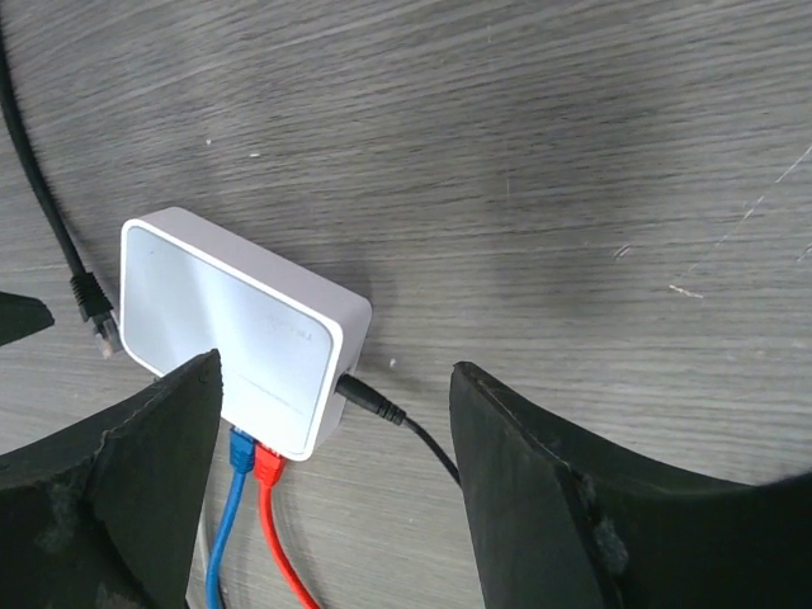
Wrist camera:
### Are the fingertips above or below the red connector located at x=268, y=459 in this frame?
above

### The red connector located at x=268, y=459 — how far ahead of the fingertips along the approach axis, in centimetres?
1.7

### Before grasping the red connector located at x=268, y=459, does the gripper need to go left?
yes

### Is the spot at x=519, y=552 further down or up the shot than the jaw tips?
down

